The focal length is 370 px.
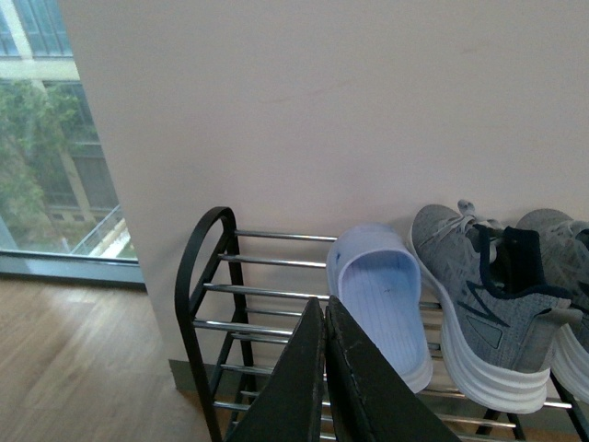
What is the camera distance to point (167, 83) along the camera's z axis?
47.5 centimetres

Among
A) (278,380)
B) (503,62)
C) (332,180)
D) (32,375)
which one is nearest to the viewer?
(278,380)

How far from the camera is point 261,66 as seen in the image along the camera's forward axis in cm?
44.9

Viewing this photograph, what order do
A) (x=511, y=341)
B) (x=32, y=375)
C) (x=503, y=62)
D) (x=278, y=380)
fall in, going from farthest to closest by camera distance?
(x=32, y=375)
(x=503, y=62)
(x=511, y=341)
(x=278, y=380)

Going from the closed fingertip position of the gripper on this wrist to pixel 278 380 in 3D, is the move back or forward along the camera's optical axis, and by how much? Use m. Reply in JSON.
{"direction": "back", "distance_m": 0.033}

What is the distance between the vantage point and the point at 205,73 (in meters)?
0.462

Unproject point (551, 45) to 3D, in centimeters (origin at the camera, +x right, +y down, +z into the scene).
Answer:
(28.2, -19.7, 39.8)

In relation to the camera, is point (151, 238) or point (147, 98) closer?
point (147, 98)

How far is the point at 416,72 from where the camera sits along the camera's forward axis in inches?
16.91

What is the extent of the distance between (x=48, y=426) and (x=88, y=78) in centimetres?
84.1

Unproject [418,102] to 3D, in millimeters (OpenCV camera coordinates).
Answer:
(151, -150, 447)

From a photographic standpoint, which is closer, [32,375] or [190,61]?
[190,61]

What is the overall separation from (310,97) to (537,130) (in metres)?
0.282

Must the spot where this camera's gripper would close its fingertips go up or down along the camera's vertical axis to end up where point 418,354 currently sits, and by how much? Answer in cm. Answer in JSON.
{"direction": "down", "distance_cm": 9.6}

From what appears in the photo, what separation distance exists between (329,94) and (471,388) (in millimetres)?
352

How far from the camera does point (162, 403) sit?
0.915 m

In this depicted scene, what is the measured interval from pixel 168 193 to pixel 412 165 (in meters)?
0.362

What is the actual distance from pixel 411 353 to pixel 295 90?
0.329 m

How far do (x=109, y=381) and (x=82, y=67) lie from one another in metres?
0.830

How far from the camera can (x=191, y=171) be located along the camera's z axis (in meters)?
0.540

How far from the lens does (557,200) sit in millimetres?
490

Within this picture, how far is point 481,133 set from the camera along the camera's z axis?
0.457 meters

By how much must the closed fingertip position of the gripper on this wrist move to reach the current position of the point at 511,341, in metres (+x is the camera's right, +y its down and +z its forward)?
(0.157, 0.066, 0.177)

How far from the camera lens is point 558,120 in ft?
1.434

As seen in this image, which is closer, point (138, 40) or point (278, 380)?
point (278, 380)

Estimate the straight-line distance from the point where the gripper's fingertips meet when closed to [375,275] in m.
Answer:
0.351

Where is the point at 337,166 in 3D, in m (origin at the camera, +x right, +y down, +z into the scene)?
(0.059, -0.081, 0.505)
